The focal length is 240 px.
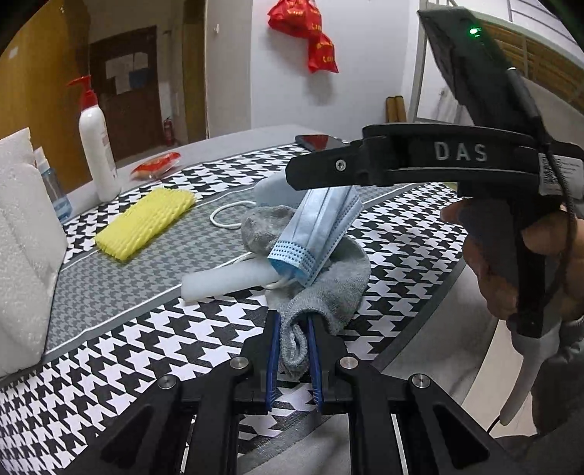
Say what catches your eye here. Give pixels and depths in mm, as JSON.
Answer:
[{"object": "grey sock", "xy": [329, 292], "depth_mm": 136}, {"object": "pale foam tube", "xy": [225, 282], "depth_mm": 158}]

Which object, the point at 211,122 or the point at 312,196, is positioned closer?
the point at 312,196

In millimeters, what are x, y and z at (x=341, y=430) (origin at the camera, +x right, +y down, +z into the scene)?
(26, 99, 90)

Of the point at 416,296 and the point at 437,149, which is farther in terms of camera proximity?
the point at 416,296

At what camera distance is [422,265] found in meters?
0.189

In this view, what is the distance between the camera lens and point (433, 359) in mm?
119

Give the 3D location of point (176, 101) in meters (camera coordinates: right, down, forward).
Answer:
(-1.504, -1.815, 2.488)

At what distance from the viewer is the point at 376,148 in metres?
0.067

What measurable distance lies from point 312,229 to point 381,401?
96 millimetres

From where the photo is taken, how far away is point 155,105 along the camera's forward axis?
272.0cm

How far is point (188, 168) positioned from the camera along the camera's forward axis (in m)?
0.340

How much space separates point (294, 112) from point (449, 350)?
1535mm

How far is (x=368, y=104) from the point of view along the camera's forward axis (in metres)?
1.699

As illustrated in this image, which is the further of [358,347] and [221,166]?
[221,166]

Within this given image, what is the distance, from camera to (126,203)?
26.4cm

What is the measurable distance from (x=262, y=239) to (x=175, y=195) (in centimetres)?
15.7

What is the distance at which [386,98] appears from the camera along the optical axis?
1781 millimetres

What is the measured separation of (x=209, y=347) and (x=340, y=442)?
0.310ft
